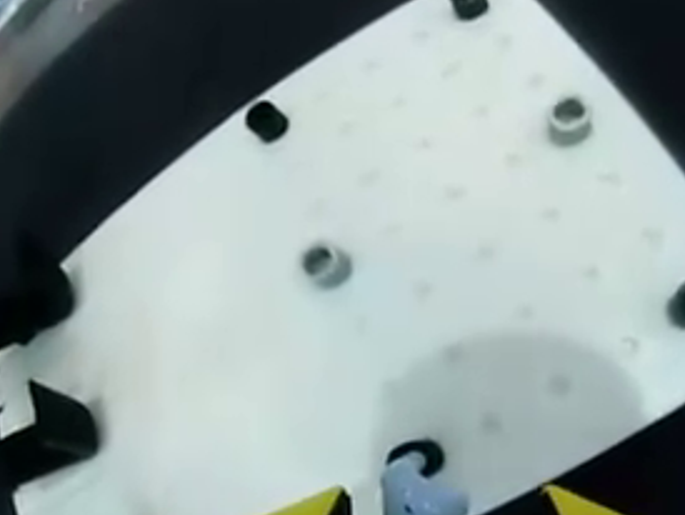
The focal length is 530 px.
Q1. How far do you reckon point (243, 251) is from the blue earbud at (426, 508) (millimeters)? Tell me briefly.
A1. Estimated: 102 mm.

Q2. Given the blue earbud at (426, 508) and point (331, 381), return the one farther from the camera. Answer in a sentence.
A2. The more distant is point (331, 381).

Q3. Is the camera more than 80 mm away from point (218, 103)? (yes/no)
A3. yes

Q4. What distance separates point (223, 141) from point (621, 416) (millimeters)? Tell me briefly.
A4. roughly 163 mm

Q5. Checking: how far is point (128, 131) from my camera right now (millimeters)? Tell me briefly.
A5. Roughly 235 mm from the viewpoint.

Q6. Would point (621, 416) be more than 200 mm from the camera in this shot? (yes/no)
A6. no

